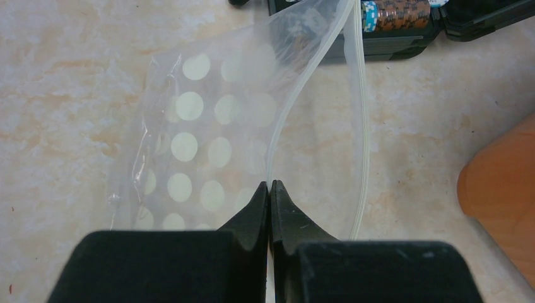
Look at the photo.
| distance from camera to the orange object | 271 mm |
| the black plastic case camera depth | 332 mm |
